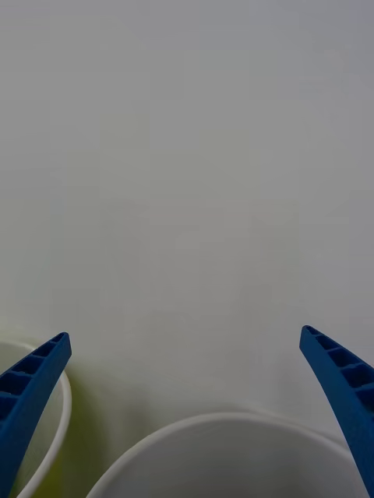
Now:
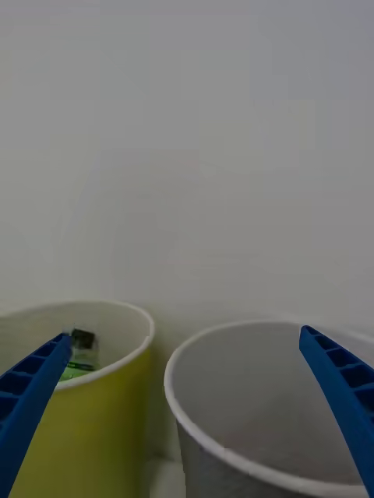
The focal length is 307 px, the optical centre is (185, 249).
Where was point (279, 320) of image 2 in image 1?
[256, 425]
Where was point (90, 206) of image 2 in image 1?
out of view
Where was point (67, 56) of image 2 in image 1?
out of view
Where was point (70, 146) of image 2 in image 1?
out of view
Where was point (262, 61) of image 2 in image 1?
out of view
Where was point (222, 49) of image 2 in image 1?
out of view
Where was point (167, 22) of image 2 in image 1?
out of view
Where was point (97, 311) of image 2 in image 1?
out of view
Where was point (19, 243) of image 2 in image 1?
out of view
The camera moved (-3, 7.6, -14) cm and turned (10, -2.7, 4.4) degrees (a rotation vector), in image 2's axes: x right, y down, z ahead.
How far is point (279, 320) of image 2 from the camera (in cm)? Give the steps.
In image 1: (256, 425)
Lens distortion: small
Without the rotation = (256, 425) rotated by (-10, 2.7, -4.4) degrees = (299, 500)
Shift in y = 500 − 320 = 180 px
Pixels from centre = 500 − 249 = 251 px
Depth = (focal length × move down − pixels from centre × move ahead) / shift = (307 × 7.6 − 251 × (-14)) / 180 = (2333.2 − (-3514)) / 180 = 5847.2 / 180 = 32.5 cm
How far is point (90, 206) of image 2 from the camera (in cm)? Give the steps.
In image 1: out of view, so can't triangulate
Depth ≈ 38.5 cm
